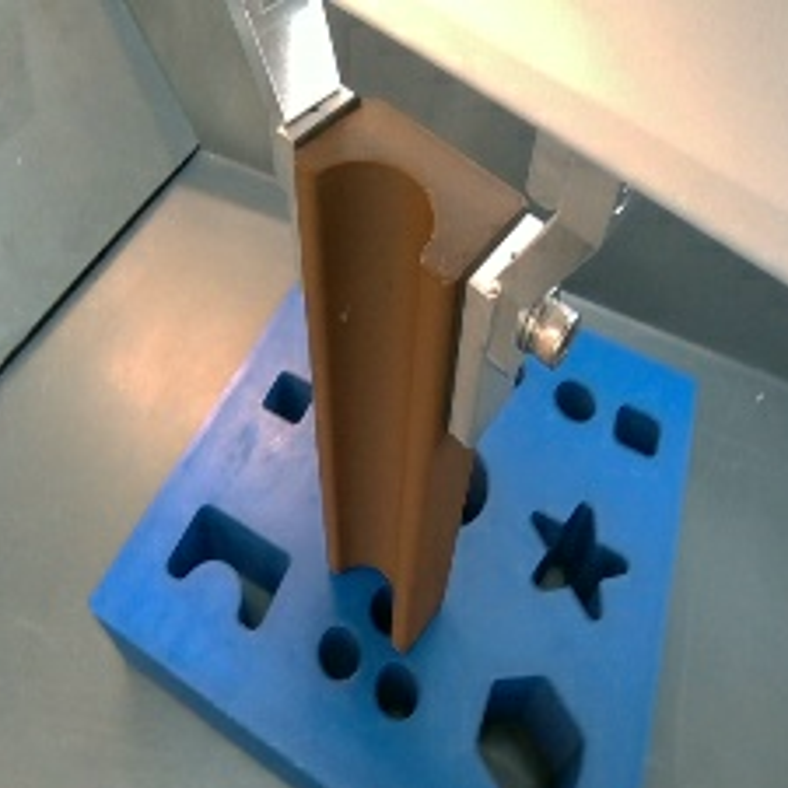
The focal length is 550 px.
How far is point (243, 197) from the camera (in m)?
0.444
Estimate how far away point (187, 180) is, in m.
0.453
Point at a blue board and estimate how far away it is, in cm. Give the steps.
Position in the image: (506, 751)
Opposite edges: (120, 557), (664, 633)
Size in pixels = sqrt((664 - 120)^2 + (633 - 557)^2) = 549 px
Actual size: about 23.7 cm
Depth = focal length * actual size / size in pixels = 550 * 23.7 / 549 = 23.7 cm
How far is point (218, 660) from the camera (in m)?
0.223
